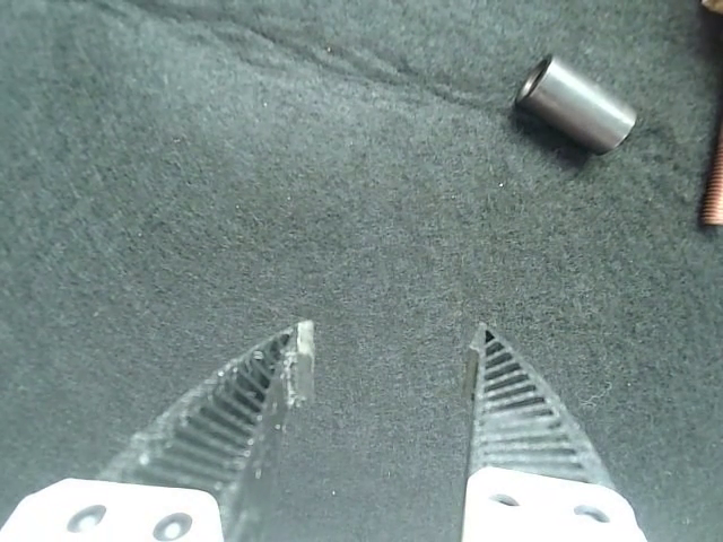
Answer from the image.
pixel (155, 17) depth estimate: 15.6 cm.
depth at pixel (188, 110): 15.8 cm.
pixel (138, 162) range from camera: 15.6 cm.
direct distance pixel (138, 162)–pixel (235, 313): 5.5 cm.
